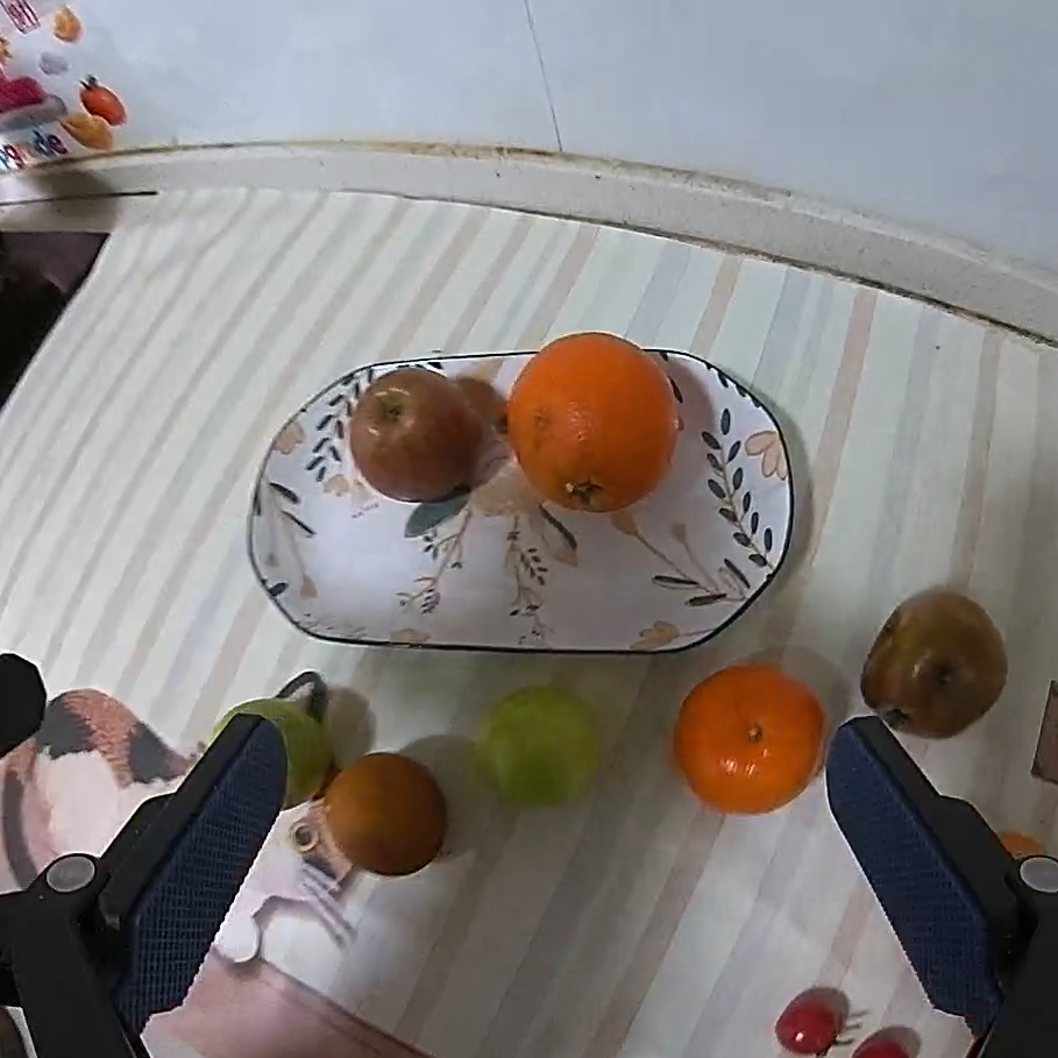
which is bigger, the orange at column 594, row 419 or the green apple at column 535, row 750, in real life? orange
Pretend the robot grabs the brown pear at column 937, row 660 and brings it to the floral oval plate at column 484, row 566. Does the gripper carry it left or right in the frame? left
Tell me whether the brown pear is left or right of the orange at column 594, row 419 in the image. right
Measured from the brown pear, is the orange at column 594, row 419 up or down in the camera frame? up
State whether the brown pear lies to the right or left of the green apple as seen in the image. right
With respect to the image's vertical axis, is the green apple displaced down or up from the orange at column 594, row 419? down
